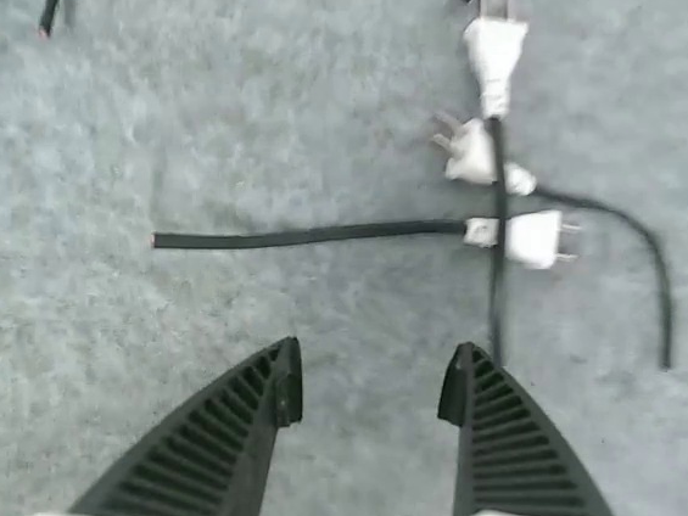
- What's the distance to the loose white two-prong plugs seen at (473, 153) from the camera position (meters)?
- Roughly 0.225 meters.
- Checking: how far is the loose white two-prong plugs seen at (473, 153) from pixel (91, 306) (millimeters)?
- Roughly 160 millimeters in a straight line.
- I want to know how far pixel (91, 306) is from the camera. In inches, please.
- The camera is 8.1 inches from pixel (91, 306).
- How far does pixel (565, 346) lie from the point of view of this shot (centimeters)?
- Approximately 24.6 centimeters.
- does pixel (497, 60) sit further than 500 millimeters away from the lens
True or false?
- false
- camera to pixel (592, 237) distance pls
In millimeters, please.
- Its depth is about 251 millimeters.
